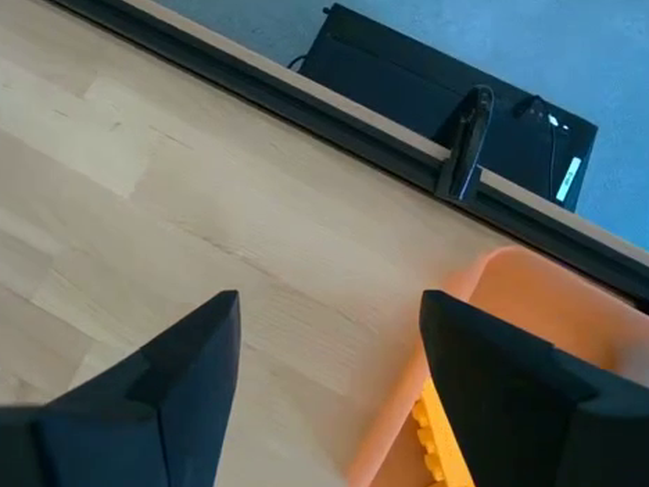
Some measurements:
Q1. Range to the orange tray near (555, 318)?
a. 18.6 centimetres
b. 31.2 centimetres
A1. b

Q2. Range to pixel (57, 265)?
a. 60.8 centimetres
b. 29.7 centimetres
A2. b

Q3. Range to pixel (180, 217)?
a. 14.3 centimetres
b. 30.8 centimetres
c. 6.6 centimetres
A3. b

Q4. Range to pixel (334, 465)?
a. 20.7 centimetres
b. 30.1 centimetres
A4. b

